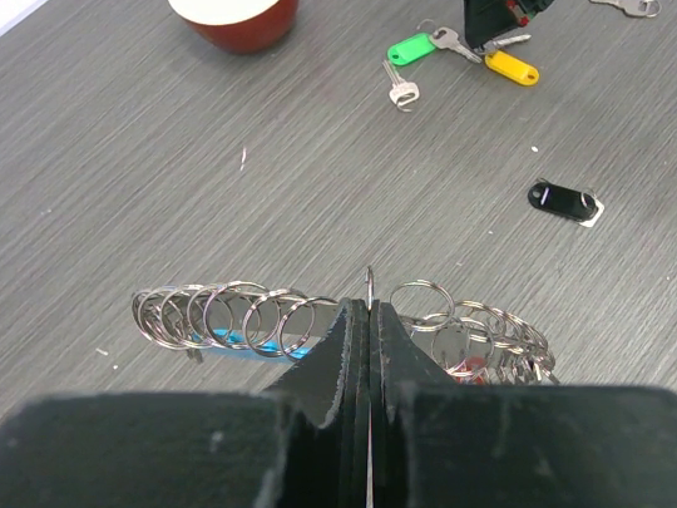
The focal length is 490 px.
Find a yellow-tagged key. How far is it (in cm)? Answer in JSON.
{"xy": [498, 62], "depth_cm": 41.7}
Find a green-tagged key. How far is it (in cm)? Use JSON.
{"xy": [418, 47], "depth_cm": 43.4}
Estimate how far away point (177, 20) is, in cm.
48.7
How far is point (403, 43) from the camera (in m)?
0.434
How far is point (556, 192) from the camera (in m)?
0.368
